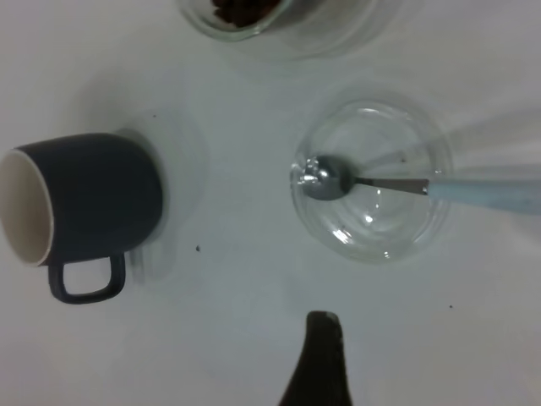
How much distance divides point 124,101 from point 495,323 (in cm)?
29.8

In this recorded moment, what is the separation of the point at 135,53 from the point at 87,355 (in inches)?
11.31

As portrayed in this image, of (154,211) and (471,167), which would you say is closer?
(471,167)

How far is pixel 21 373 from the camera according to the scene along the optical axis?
594 mm

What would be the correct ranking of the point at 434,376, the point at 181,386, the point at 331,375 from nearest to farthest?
the point at 331,375 → the point at 434,376 → the point at 181,386

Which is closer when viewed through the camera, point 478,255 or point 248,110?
point 478,255

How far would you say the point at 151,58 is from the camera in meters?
0.370

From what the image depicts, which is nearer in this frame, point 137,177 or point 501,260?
point 501,260

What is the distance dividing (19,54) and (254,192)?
0.989ft

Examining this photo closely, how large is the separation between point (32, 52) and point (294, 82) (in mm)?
293

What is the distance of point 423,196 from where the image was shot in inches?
10.19

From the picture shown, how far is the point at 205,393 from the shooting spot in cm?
39.0

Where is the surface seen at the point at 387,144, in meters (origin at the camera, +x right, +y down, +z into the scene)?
(0.063, -0.033, 0.267)

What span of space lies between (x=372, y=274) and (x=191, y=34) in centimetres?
19.6

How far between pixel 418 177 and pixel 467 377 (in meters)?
0.103

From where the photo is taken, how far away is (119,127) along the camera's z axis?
40.6 centimetres

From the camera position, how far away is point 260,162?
32.2 cm

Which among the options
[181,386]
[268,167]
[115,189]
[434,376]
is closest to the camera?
[434,376]

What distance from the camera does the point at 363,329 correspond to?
0.959 ft

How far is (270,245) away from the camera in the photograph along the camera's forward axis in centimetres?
32.7

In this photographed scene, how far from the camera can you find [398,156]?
264 mm

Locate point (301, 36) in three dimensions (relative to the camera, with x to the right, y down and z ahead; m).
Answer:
(0.020, -0.096, 0.290)

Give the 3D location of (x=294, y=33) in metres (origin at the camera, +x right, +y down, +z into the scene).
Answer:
(0.016, -0.099, 0.293)
